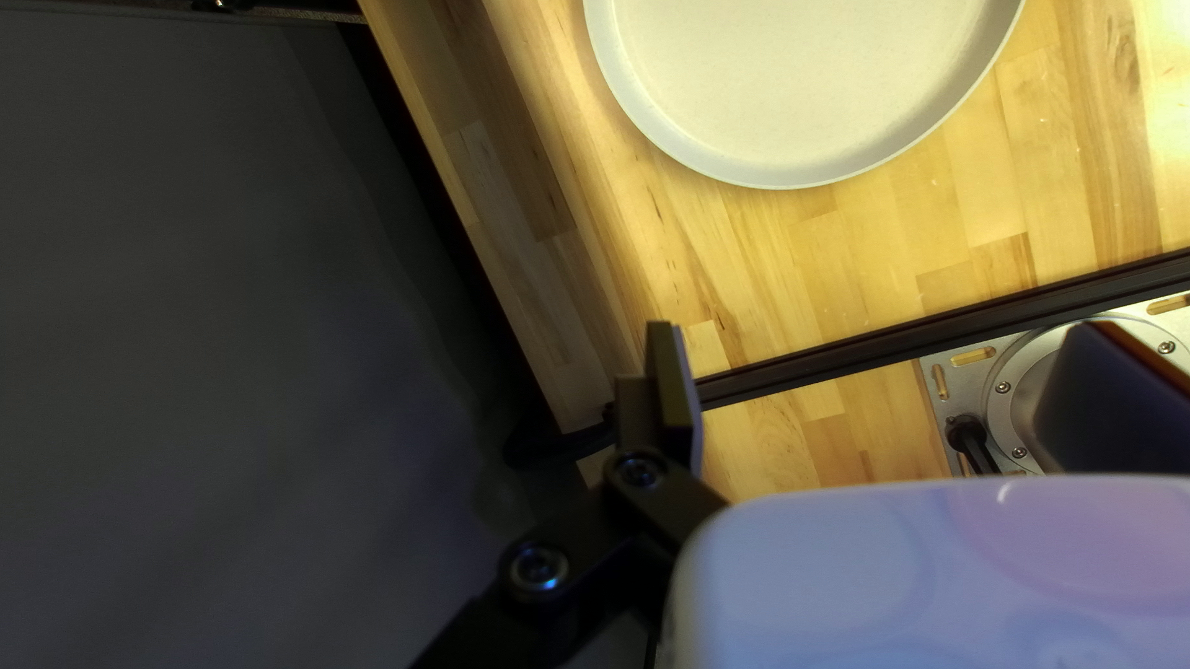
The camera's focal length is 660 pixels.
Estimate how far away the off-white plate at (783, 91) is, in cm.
40.0
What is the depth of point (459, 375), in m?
0.63
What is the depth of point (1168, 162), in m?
0.39
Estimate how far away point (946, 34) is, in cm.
38.9
